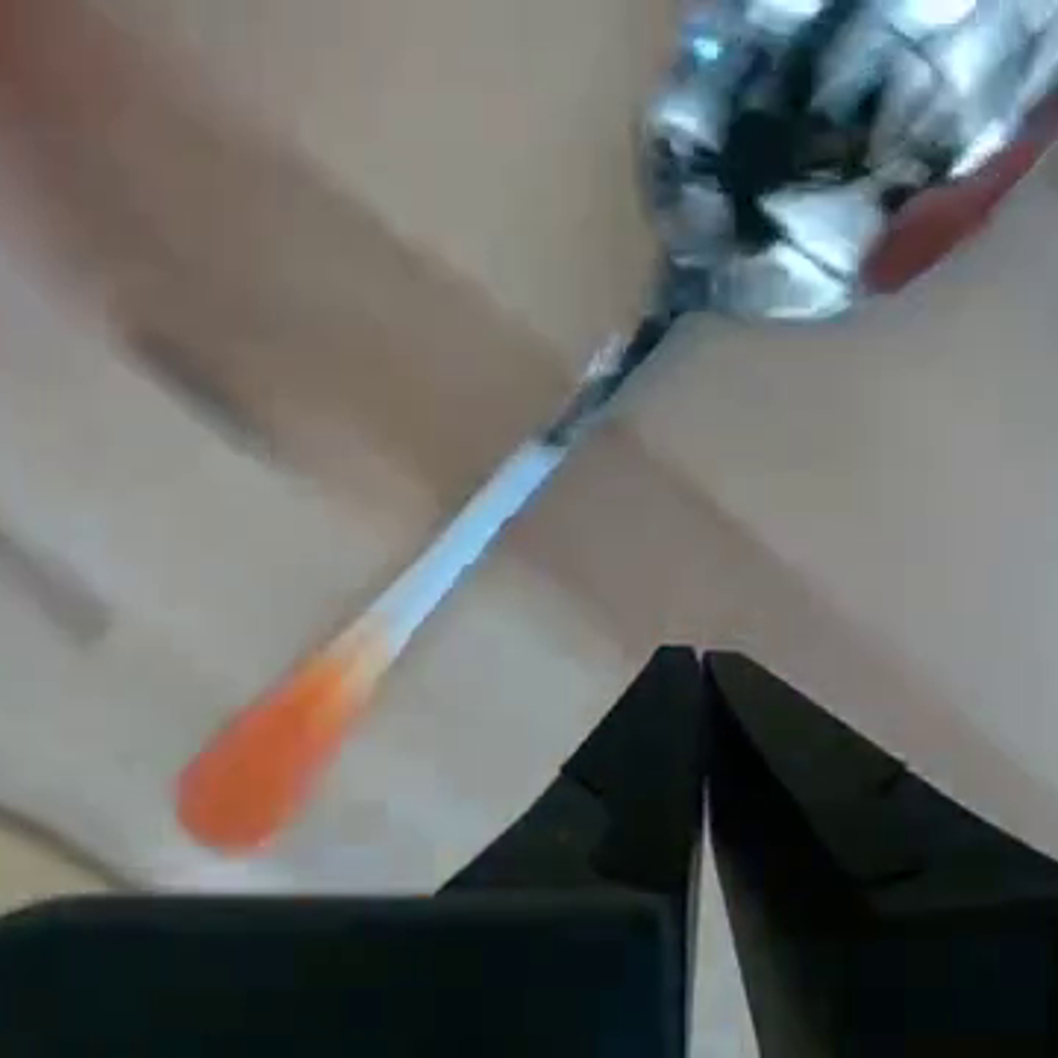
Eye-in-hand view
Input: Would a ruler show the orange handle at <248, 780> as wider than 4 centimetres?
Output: No
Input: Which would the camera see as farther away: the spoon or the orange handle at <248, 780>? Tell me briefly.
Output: The orange handle.
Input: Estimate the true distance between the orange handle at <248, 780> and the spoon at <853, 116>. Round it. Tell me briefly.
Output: Around 16 centimetres.
